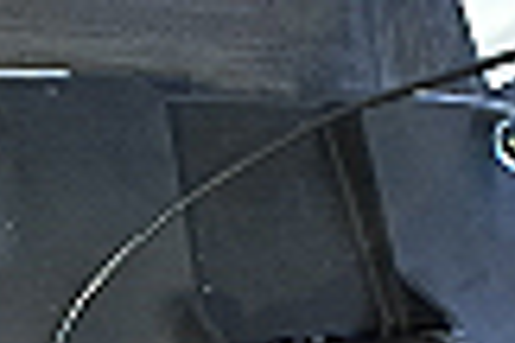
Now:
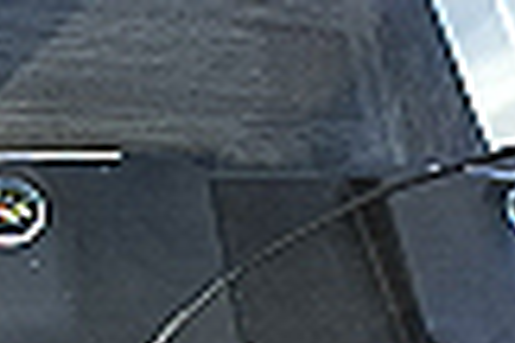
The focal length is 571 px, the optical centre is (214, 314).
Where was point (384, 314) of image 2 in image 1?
[354, 252]
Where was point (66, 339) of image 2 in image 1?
[5, 272]
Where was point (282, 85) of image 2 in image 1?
[266, 4]
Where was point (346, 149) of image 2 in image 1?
[333, 76]
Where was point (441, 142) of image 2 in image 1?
[435, 72]
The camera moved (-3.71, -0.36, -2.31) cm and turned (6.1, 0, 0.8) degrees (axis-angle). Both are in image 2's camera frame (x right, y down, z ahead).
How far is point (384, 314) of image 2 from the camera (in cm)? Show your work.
In image 1: (354, 252)
Lens distortion: small
Without the rotation = (354, 252) rotated by (-6.1, 0, -0.8) degrees = (353, 311)
Disparity in x = 353 - 384 = -31 px
Pixels from centre = 353 - 214 = 139 px
Depth = (focal length · move right - pixels from centre · move ahead) / disparity = (571 · (-3.71) - 139 · (-2.31)) / (-31) = (-2118.41 - (-321.09)) / (-31) = -1797.32 / (-31) = 58.0 cm
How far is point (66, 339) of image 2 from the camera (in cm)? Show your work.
In image 1: (5, 272)
Lens distortion: small
Without the rotation = (5, 272) rotated by (-6.1, 0, -0.8) degrees = (5, 336)
Disparity in x = 5 - 66 = -61 px
Pixels from centre = 5 - 214 = -209 px
Depth = (focal length · move right - pixels from centre · move ahead) / disparity = (571 · (-3.71) - (-209) · (-2.31)) / (-61) = (-2118.41 - 482.79) / (-61) = -2601.2 / (-61) = 42.6 cm
